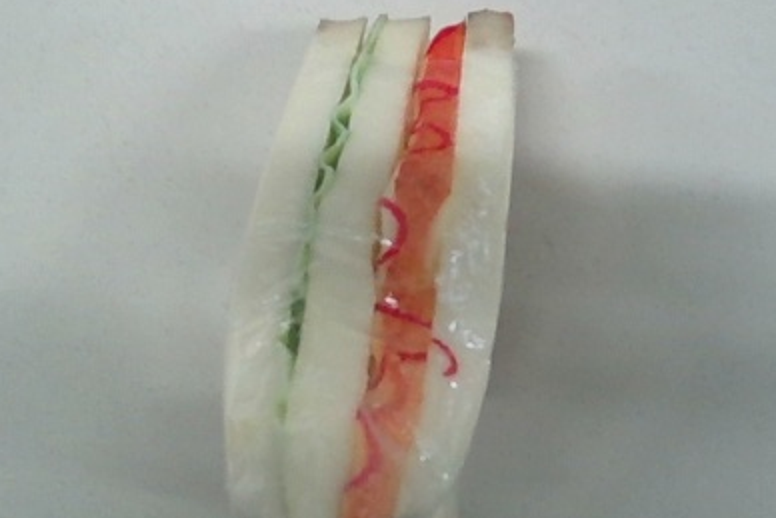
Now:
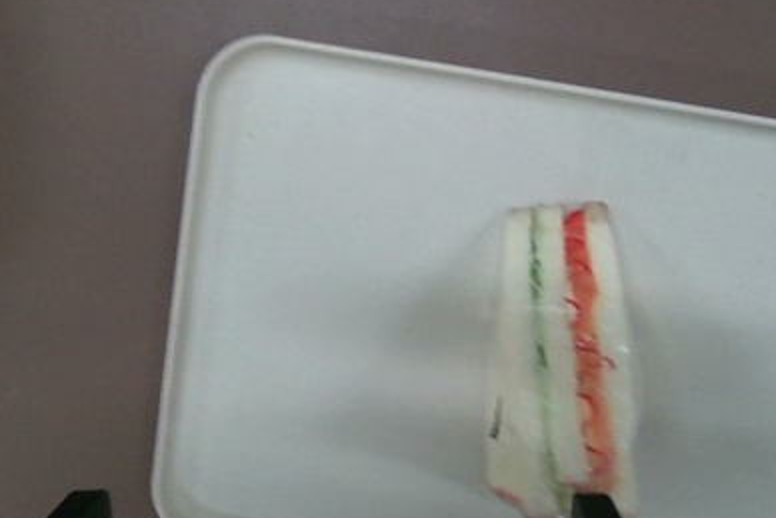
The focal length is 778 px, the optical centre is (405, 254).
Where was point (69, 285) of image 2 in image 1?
out of view
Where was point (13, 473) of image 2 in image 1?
out of view
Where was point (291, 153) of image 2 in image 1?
out of view
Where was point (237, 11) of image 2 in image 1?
out of view
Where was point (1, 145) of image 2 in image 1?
out of view
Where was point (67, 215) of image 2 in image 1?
out of view
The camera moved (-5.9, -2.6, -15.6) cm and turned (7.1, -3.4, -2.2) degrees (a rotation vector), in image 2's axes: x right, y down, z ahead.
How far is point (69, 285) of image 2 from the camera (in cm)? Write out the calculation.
In image 1: out of view, so can't triangulate
Depth by eye ≈ 39.9 cm
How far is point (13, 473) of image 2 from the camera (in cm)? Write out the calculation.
In image 1: out of view, so can't triangulate
Depth by eye ≈ 41.8 cm
